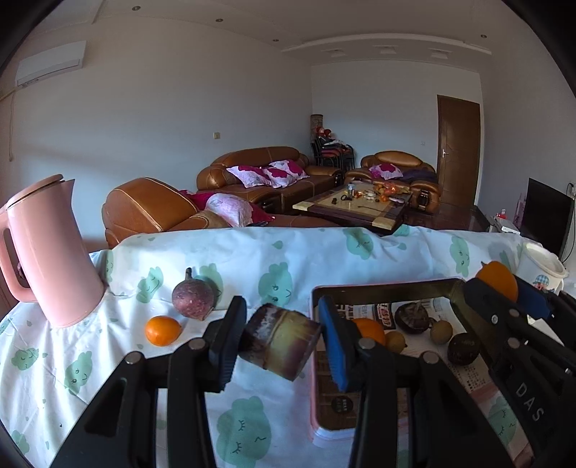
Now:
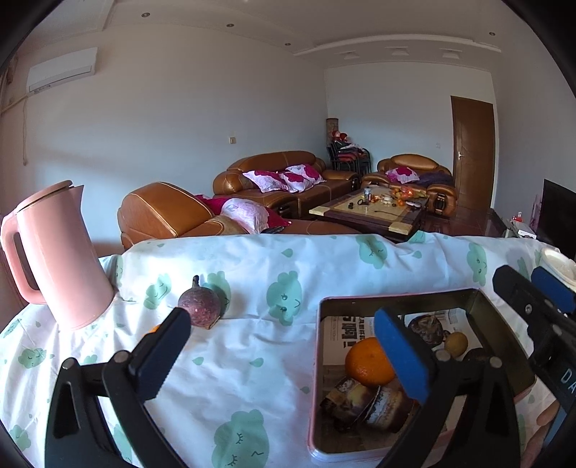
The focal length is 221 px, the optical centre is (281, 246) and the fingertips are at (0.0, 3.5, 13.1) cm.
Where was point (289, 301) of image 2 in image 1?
[281, 291]
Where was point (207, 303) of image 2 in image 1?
[202, 294]
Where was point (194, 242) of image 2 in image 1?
[184, 235]
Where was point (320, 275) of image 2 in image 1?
[309, 266]
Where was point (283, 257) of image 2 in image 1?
[274, 249]
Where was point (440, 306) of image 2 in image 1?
[425, 295]
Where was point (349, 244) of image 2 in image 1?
[337, 237]
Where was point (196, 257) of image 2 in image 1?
[188, 250]
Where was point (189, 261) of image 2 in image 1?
[181, 254]
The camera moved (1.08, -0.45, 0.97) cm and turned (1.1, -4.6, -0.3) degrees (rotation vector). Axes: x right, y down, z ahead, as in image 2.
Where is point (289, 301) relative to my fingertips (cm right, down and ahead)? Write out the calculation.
In image 1: (281, 291)
Lens distortion: too large to triangulate
Depth by eye ≈ 25.8 cm
Right of the camera ≈ 1.0 cm
Down from the camera ≈ 6.6 cm
Offset = (right, down, depth) − fingertips = (1.0, 6.6, 25.8) − (0.0, 3.5, 13.1) = (1.0, 3.1, 12.7) cm
Between the fingers? no
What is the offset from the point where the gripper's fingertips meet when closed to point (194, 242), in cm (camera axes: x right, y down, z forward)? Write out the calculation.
In image 1: (184, 235)
Lens distortion: too large to triangulate
Depth by eye ≈ 31.7 cm
Right of the camera ≈ -13.3 cm
Down from the camera ≈ -0.6 cm
Offset = (right, down, depth) − fingertips = (-13.3, -0.6, 31.7) − (0.0, 3.5, 13.1) = (-13.3, -4.1, 18.6) cm
Between the fingers? no
